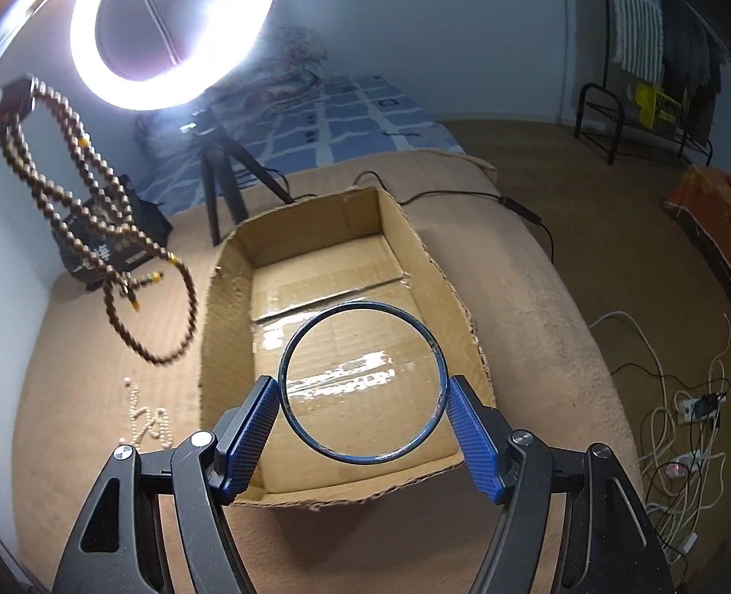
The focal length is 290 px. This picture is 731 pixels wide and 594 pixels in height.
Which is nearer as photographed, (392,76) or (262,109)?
(262,109)

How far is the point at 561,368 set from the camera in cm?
20.2

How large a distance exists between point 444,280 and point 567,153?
1.452m

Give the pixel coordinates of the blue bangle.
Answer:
(362, 384)

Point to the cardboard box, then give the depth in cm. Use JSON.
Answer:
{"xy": [320, 234], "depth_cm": 31.3}

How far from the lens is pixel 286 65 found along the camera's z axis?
712 mm

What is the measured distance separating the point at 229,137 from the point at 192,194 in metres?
0.362

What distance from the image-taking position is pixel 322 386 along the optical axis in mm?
219

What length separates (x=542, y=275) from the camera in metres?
0.267

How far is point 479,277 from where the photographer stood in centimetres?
27.3

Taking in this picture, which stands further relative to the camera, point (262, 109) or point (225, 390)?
point (262, 109)

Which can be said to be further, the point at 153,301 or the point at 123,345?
the point at 153,301

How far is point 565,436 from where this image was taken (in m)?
0.167

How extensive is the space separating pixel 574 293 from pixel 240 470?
780 mm

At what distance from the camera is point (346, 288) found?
0.277 metres

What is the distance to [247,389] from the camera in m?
0.216

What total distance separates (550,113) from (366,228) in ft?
6.081

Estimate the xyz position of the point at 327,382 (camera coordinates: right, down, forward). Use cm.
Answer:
(-3.0, 6.7, 22.1)

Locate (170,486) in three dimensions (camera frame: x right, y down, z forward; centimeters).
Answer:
(-5.4, 5.2, 5.4)
